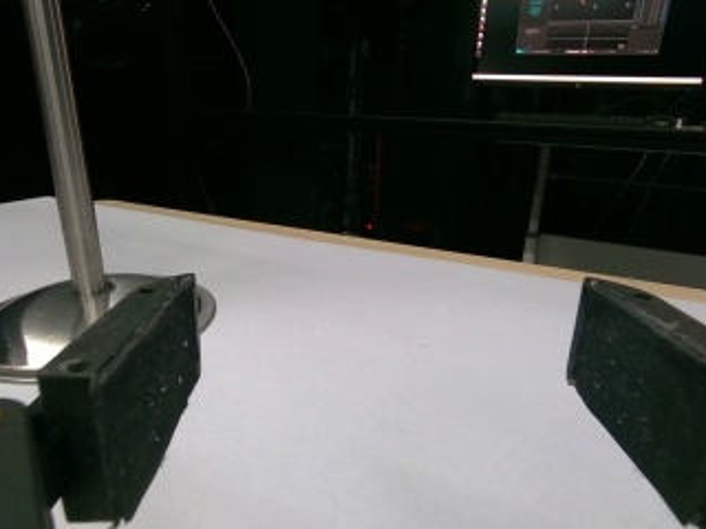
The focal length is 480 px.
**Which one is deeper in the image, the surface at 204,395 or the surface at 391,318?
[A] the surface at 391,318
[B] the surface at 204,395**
[A]

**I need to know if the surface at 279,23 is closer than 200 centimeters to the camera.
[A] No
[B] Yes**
[B]

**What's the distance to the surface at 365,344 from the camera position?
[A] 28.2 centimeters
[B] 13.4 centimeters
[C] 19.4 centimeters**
[A]

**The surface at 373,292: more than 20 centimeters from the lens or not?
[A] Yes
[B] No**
[A]

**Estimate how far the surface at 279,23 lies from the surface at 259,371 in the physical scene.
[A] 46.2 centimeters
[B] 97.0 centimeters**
[B]

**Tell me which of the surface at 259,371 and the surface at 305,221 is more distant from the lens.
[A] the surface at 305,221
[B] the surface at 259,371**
[A]

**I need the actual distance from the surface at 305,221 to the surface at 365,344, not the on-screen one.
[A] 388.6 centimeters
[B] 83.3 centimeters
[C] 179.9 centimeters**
[B]

